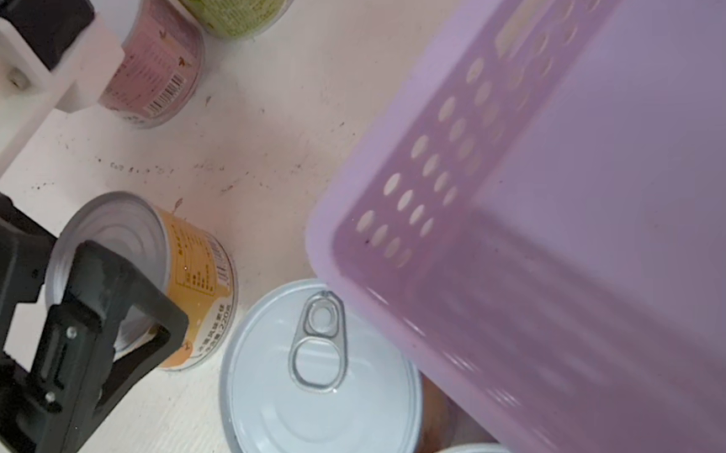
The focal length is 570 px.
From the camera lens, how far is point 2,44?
0.170m

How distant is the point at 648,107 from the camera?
26.0 centimetres

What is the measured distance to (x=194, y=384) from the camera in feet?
0.940

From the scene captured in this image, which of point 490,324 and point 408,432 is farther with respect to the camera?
point 490,324

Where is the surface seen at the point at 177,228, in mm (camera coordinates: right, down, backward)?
(-91, 1, -260)

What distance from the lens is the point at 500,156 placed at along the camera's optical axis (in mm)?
269

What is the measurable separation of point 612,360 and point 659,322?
2.1 cm

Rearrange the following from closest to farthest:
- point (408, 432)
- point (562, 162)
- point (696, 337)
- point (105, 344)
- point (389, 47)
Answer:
point (105, 344) → point (408, 432) → point (696, 337) → point (562, 162) → point (389, 47)

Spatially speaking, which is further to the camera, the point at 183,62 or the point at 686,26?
the point at 183,62

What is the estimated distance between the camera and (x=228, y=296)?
0.284 meters

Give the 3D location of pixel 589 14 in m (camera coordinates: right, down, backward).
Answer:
(0.088, -0.081, -0.256)

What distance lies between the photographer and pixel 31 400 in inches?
6.59

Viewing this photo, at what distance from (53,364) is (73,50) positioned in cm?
10.5

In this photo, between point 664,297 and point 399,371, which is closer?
point 399,371

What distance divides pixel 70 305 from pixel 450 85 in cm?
14.7

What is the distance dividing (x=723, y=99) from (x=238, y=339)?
207 millimetres

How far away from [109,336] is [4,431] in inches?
1.82

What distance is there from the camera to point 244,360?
0.219 m

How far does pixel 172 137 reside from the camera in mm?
337

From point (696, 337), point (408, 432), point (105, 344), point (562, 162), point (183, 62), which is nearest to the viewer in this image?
point (105, 344)

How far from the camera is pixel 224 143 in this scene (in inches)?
12.73

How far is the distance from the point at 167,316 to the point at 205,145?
13.4 cm

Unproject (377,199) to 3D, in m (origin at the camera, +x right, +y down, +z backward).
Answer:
(0.003, -0.009, -0.211)
